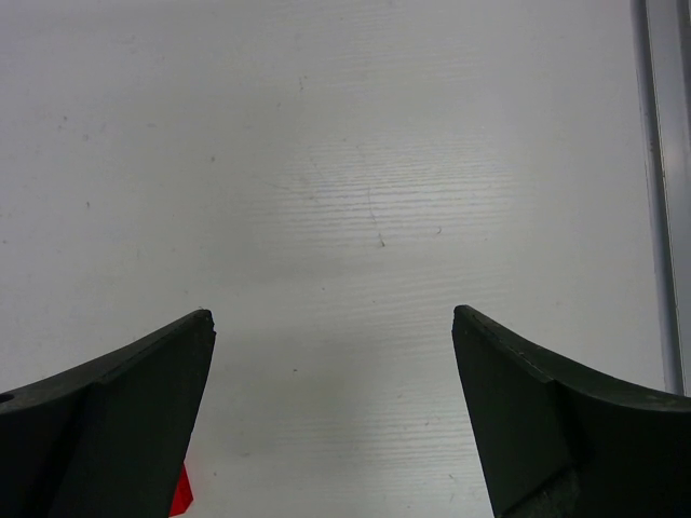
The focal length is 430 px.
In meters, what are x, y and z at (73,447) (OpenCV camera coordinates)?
(-0.048, 0.032, 0.074)

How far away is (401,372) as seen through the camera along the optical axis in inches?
10.86

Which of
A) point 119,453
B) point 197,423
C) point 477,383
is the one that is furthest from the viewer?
point 197,423

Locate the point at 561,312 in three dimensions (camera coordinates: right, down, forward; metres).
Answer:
(0.140, 0.033, 0.276)

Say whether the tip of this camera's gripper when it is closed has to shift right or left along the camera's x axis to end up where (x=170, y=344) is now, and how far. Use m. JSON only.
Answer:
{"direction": "left", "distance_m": 0.042}

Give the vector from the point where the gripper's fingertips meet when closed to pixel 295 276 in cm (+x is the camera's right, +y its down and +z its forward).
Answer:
(-2.9, -1.0, 12.8)

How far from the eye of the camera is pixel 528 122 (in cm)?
27.8

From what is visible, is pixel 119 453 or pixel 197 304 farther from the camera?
pixel 197 304

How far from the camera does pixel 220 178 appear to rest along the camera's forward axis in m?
0.28

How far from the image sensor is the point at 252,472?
27.5 centimetres

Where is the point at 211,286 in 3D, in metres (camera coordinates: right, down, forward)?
(-0.089, 0.016, 0.277)

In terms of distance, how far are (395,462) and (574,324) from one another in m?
0.15

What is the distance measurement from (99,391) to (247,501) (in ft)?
0.77

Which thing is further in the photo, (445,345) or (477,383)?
(445,345)

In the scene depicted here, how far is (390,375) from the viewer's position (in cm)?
27.6

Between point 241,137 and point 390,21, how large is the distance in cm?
12.5

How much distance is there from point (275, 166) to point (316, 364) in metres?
0.13

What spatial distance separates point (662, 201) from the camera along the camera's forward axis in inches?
11.18

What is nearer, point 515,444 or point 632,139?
point 515,444

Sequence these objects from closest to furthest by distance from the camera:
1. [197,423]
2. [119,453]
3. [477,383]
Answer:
[119,453] → [477,383] → [197,423]

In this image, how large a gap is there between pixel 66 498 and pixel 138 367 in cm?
2.9

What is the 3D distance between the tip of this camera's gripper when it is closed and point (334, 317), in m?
0.13

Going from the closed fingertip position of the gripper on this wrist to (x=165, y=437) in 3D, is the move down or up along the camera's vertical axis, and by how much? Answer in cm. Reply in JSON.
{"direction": "down", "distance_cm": 2.6}

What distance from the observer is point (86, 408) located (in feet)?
0.25

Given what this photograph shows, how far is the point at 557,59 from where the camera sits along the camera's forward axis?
0.915 feet

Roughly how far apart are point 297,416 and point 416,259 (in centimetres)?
12.7

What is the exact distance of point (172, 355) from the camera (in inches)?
4.47
